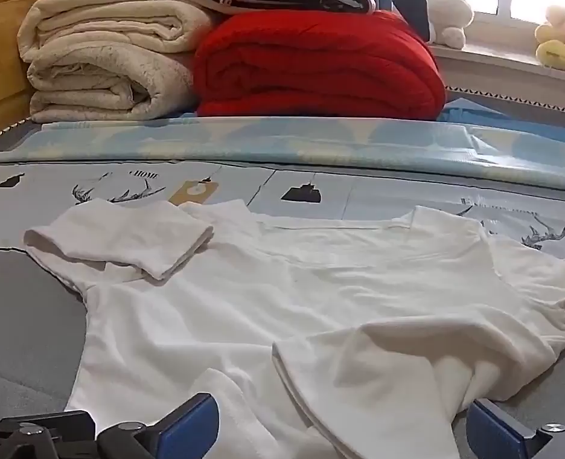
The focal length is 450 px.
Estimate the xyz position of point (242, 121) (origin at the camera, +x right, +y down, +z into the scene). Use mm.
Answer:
(-92, -245, 1002)

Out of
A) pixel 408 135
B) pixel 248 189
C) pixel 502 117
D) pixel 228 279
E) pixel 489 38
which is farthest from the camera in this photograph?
pixel 489 38

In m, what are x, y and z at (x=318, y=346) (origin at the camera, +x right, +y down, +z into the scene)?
(0.027, 0.090, 0.342)

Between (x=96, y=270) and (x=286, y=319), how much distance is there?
24.2 cm

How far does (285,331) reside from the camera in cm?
40.0

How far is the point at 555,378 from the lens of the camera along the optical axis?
1.061 feet

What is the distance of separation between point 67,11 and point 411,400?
132.8 centimetres

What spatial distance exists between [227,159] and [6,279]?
1.443ft

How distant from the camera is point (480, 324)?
304 millimetres

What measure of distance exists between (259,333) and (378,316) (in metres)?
0.11

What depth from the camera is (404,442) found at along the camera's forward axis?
25.9 centimetres

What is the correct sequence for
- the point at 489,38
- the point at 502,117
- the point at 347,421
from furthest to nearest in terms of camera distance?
the point at 489,38 → the point at 502,117 → the point at 347,421

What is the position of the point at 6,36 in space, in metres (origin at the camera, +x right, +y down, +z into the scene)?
(-0.851, -0.614, 1.104)

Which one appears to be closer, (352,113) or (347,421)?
(347,421)

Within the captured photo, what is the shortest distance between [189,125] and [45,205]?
0.40m

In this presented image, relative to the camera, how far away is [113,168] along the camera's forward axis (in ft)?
2.69

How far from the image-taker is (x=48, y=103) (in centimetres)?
118.9

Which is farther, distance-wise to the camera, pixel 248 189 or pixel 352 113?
pixel 352 113

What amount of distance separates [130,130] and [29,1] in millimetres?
704

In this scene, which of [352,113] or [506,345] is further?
[352,113]

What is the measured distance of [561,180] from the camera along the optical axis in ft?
2.27

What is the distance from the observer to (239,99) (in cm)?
104.8

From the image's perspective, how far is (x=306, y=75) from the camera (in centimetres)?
97.5
